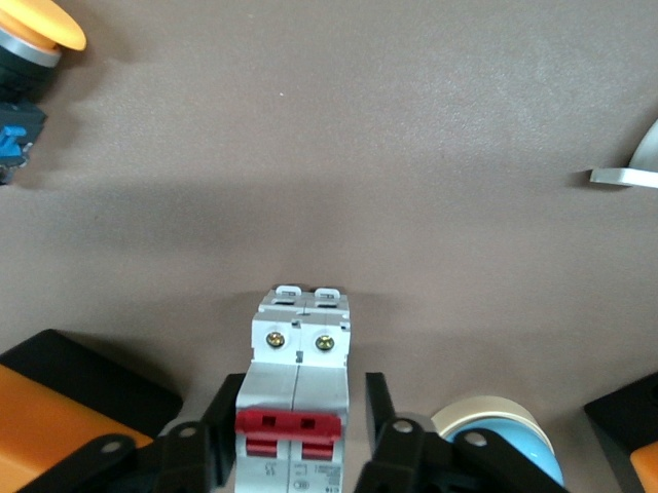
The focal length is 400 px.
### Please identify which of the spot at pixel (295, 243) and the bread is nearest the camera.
not in the image

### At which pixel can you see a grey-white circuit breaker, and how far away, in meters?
(296, 358), 0.14 m

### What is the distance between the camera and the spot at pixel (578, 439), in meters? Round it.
0.20

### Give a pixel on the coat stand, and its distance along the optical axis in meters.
can't see any coat stand

